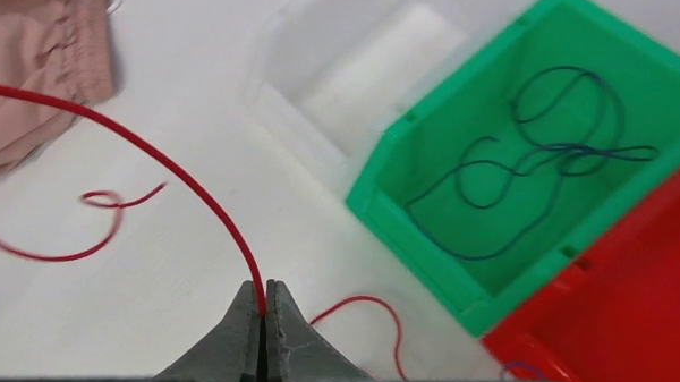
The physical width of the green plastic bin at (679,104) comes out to 4.8 inches.
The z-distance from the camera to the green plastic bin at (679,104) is 10.6 inches.
